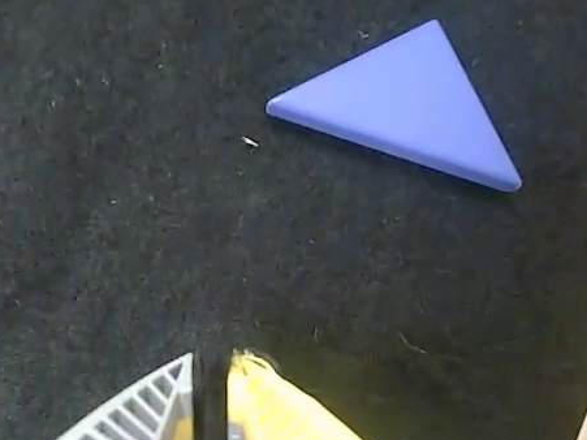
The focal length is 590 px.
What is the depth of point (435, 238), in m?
0.15
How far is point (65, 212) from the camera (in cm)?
15.1
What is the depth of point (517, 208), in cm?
15.2
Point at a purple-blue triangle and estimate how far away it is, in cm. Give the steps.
Pixel: (404, 100)
Endpoints: (390, 154), (434, 21)
Span in pixels = sqrt((434 - 390)**2 + (154 - 21)**2) = 140 px
Physical span ~ 3.4 cm
Depth = focal length * physical span / span in pixels = 590 * 3.4 / 140 = 14.3 cm
